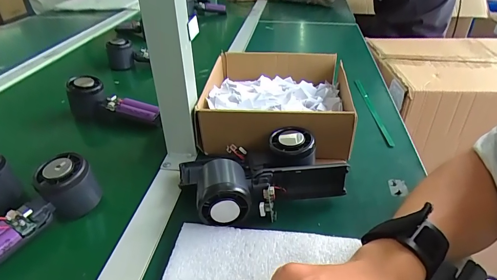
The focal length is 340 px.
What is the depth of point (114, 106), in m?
0.51
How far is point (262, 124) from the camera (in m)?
0.48
